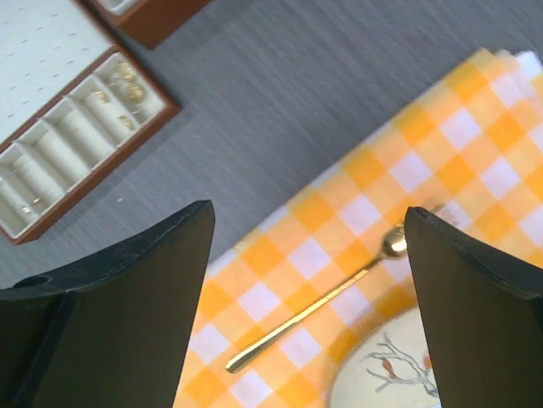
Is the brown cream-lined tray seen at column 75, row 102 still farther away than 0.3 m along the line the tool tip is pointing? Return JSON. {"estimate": false}
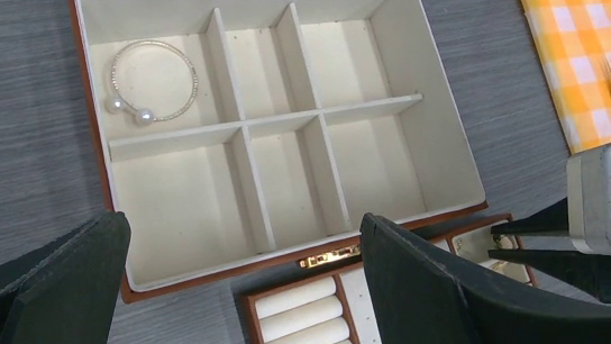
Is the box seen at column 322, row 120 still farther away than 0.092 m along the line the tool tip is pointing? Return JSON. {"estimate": true}
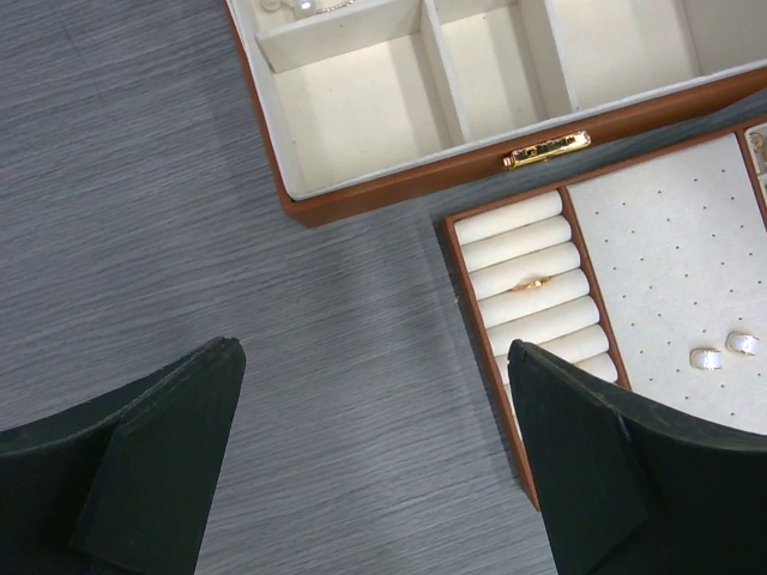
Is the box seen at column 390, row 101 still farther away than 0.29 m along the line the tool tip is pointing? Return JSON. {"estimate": false}
